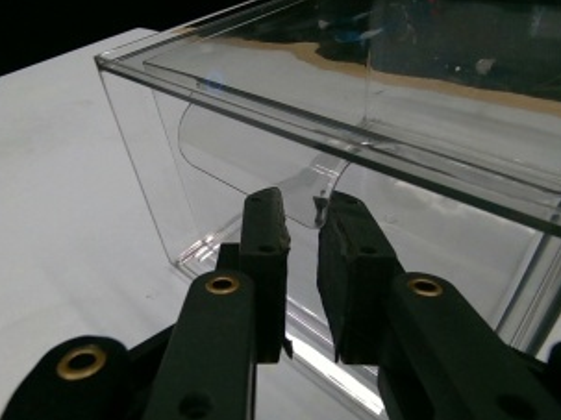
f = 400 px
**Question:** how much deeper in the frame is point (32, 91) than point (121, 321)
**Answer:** 9.5 inches.

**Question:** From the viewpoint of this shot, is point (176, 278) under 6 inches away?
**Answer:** Nope.

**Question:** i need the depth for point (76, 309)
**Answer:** 7.9 inches.

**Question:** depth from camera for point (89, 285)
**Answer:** 8.4 inches.

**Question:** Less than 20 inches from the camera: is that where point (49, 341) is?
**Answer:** Yep.

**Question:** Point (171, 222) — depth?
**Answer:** 7.8 inches.

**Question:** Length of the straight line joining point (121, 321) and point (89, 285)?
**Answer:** 1.3 inches.

